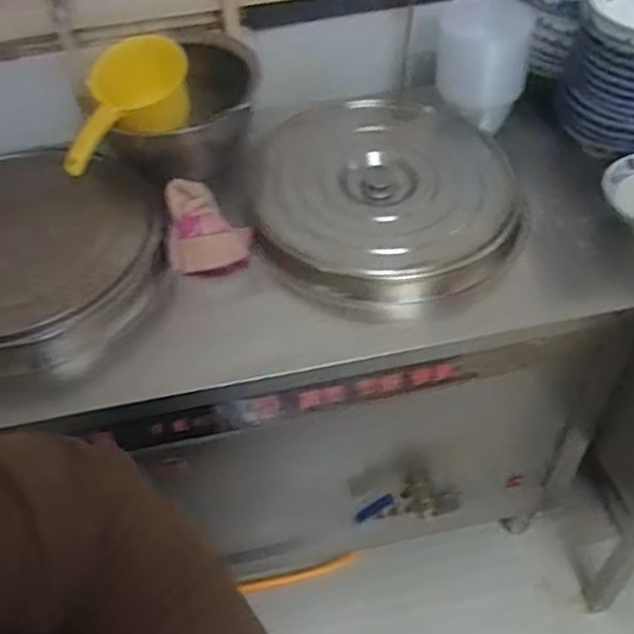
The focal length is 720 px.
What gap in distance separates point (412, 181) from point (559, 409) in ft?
1.413

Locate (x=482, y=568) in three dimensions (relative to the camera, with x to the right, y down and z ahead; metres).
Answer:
(0.351, 0.532, 1.580)

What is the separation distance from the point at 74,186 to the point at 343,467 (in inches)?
25.20

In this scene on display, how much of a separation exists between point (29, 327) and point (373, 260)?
0.477 m

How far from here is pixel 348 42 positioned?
1342 mm

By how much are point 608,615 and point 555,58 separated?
1.073m

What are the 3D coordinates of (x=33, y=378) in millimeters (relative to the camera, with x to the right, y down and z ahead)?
(-375, 81, 948)

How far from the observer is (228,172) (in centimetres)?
114.6

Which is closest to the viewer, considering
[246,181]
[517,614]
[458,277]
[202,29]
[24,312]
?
[24,312]

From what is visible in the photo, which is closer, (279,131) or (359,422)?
(359,422)

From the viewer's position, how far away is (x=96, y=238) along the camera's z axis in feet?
3.394

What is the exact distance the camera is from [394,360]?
951mm

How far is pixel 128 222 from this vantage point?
1050 mm

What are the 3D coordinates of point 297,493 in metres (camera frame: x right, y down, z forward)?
(-0.033, 0.295, 1.229)

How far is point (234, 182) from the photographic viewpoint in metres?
1.130

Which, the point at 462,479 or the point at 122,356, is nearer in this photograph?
the point at 122,356

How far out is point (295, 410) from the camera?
3.224 ft

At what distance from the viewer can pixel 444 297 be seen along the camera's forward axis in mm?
1011

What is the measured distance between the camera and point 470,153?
48.02 inches

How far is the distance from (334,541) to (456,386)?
443mm

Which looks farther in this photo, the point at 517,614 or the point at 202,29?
the point at 517,614

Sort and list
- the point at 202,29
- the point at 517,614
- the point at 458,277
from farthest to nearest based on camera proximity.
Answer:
the point at 517,614, the point at 202,29, the point at 458,277

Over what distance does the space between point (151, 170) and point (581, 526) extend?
1141 millimetres
